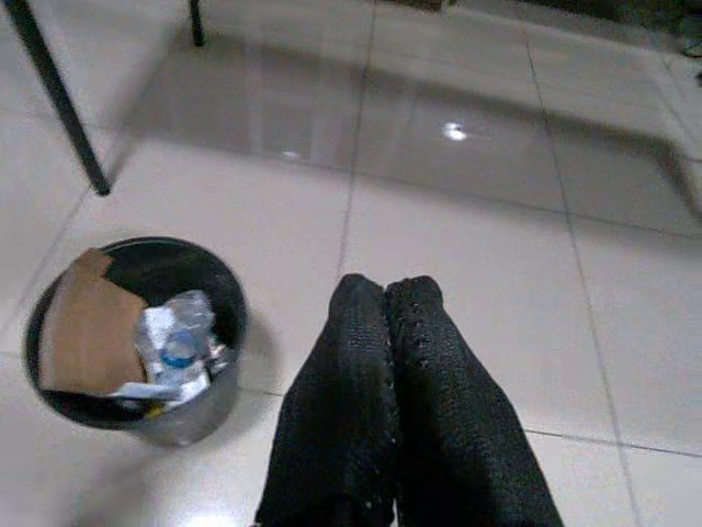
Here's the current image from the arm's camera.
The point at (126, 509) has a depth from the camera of 63.9 centimeters.
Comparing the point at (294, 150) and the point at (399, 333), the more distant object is the point at (294, 150).
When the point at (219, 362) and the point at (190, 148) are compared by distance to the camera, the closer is the point at (219, 362).
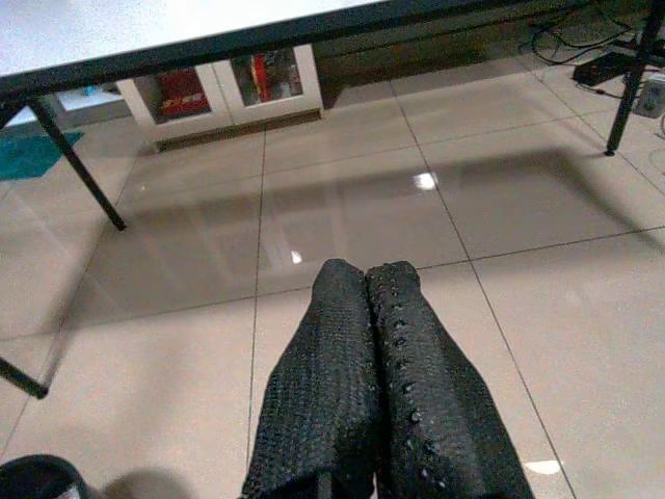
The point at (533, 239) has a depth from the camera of 101.7 centimeters.
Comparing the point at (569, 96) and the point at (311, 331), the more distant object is the point at (569, 96).
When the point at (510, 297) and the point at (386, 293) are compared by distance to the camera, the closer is the point at (386, 293).
